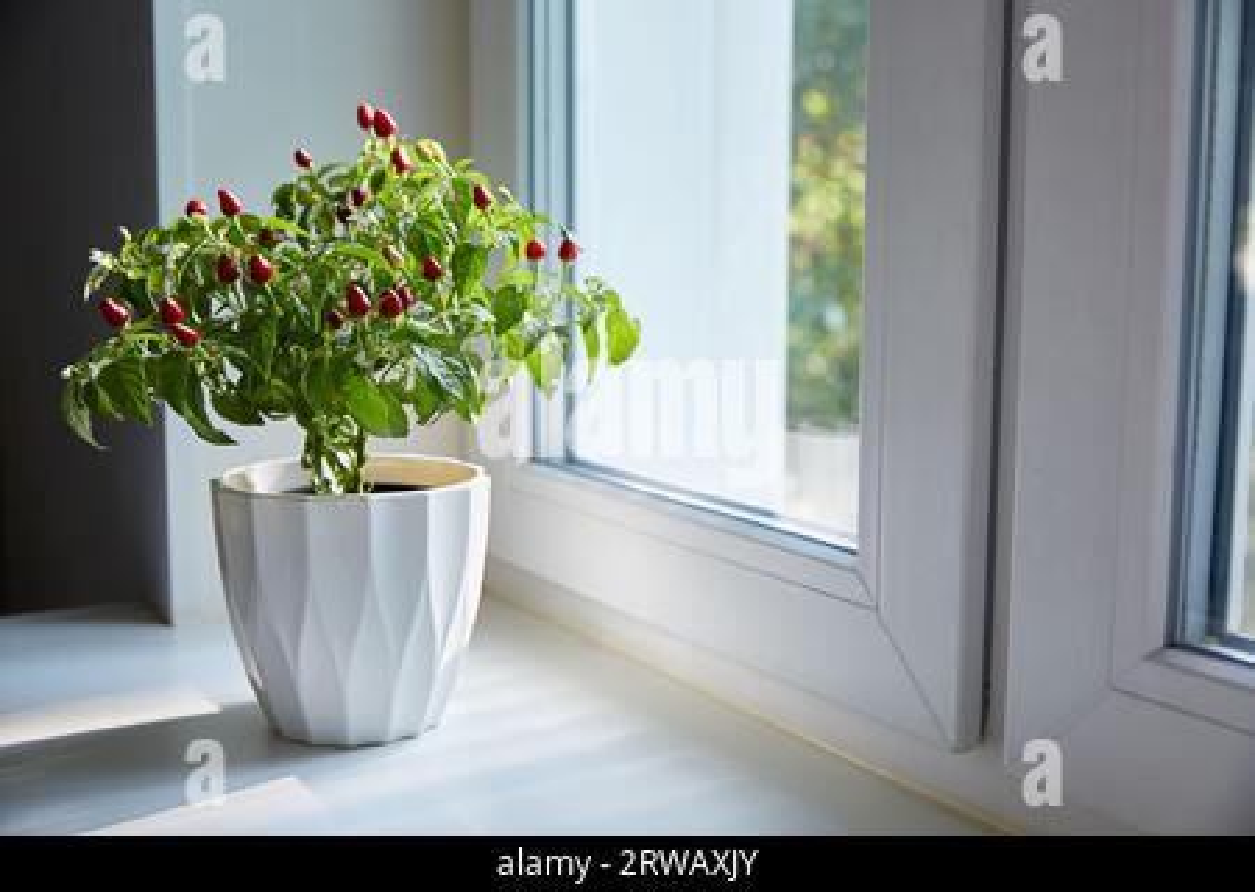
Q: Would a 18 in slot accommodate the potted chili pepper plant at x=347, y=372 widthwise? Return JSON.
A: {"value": true}
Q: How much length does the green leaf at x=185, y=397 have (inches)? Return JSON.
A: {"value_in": 1.9}
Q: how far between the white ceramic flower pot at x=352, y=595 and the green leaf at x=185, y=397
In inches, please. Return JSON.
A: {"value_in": 5.1}
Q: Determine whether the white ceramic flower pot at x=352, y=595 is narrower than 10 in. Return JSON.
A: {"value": true}
